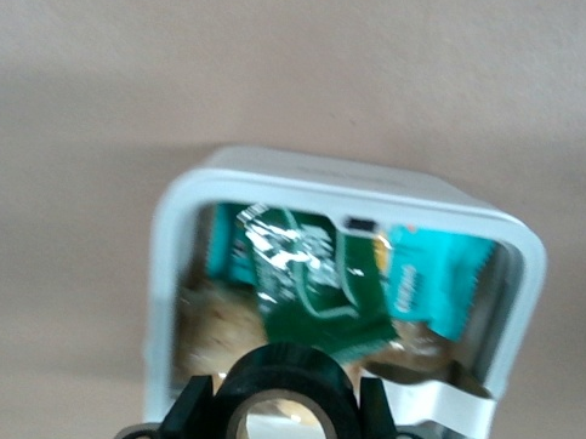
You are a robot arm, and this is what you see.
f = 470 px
Input: Range to pixel (149, 197)? A rough figure will do. Use a full sentence.
Output: Looking through the camera, pixel (149, 197) is about 29 cm away.
Input: From where this photo was taken, how far away is pixel (487, 57)? A rough figure will do. Use a full sentence.
Output: Along the camera's viewing axis, pixel (487, 57) is 27 cm out.
Input: Of pixel (262, 359) and pixel (46, 182), which lies nearer to the camera? Use a full sentence.
Output: Between pixel (46, 182) and pixel (262, 359), the nearer to the camera turns out to be pixel (262, 359).
